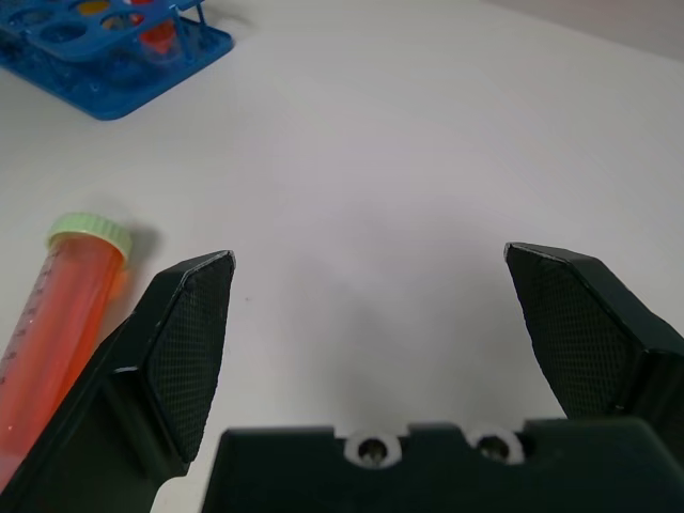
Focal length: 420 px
In this image, the depth of the point at (x=150, y=31) is roughly 12.0 inches.
As far as I can tell, the point at (x=143, y=350) is 2.4 inches from the camera.
Between the point at (x=168, y=477) and the point at (x=239, y=20), the distance is 15.4 inches.
Of the point at (x=168, y=477) and the point at (x=432, y=373), the more remote from the camera is the point at (x=432, y=373).
The distance from the camera to the point at (x=176, y=381) comes out to 2.7 inches.
Depth comparison of the point at (x=626, y=403) and the point at (x=239, y=20): the farther is the point at (x=239, y=20).
